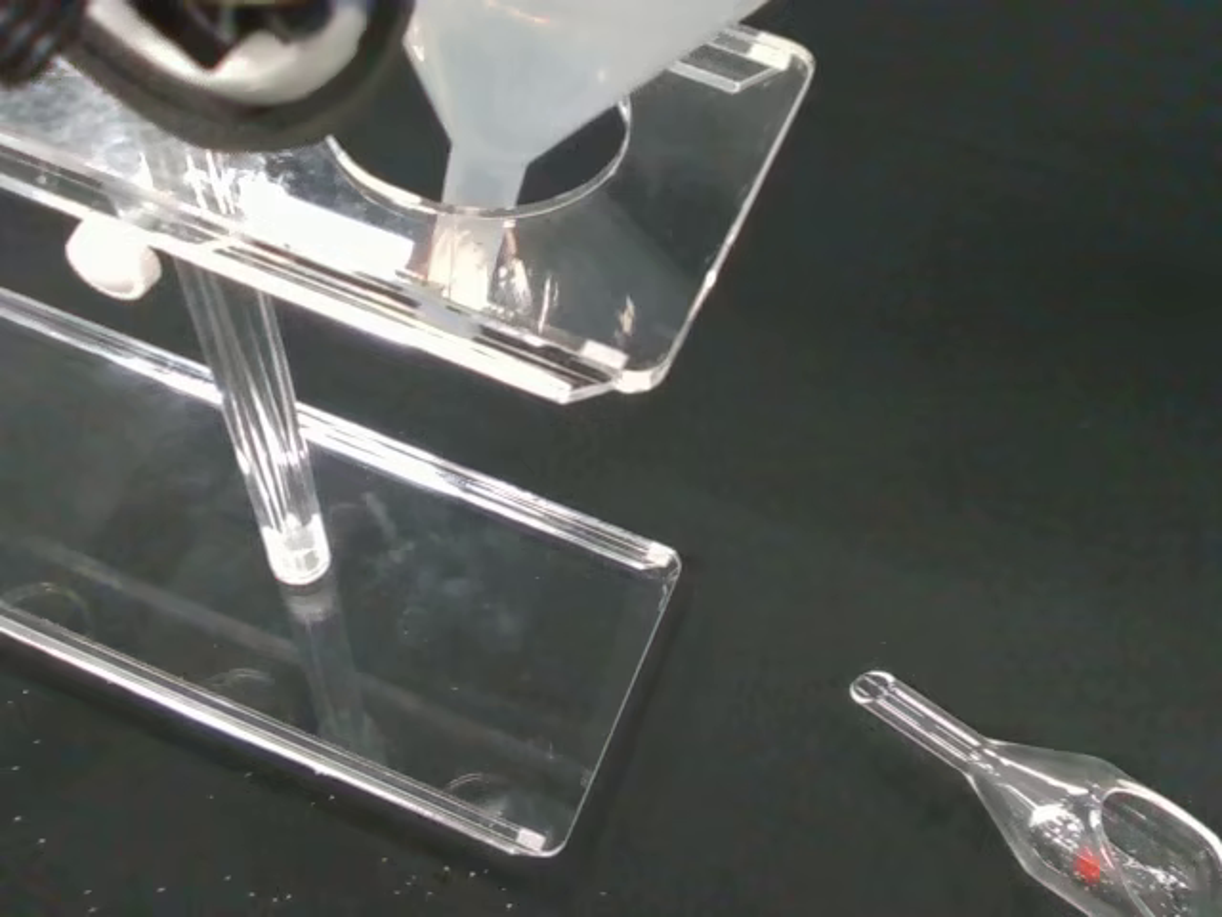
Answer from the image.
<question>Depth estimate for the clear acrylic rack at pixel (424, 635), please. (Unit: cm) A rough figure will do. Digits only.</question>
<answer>33</answer>
